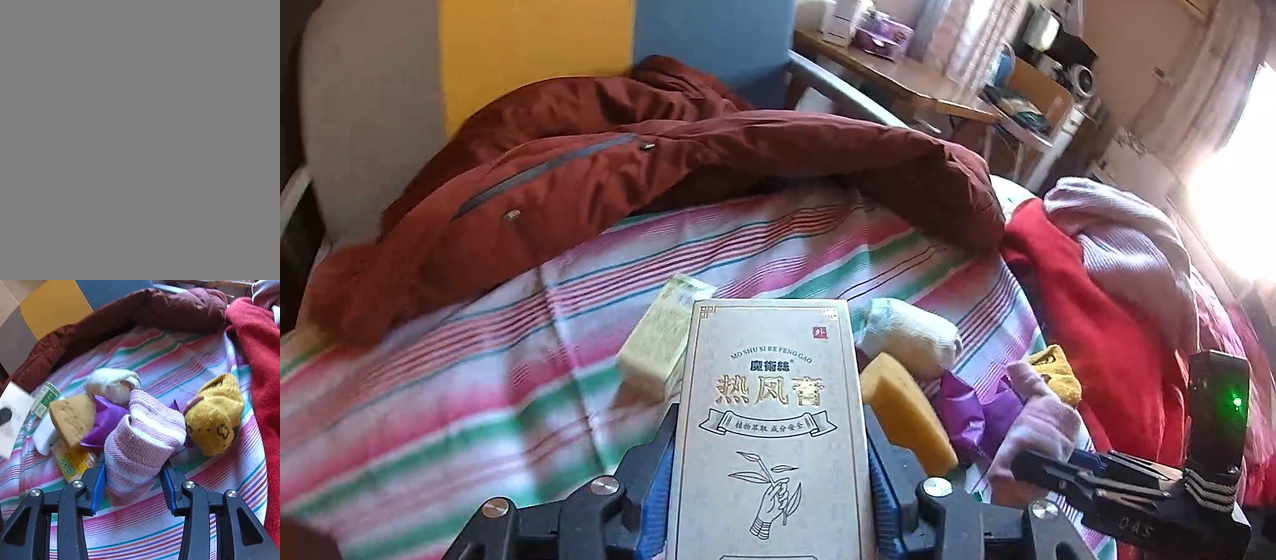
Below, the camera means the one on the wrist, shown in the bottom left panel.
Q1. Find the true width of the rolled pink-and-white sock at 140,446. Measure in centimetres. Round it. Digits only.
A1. 4

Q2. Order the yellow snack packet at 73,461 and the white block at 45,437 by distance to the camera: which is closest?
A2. yellow snack packet

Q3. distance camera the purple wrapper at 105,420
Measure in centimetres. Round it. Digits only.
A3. 15

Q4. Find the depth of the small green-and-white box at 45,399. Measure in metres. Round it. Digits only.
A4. 0.25

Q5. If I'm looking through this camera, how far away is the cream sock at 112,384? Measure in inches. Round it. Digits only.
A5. 7

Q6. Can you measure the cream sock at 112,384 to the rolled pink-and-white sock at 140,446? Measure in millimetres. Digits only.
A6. 109

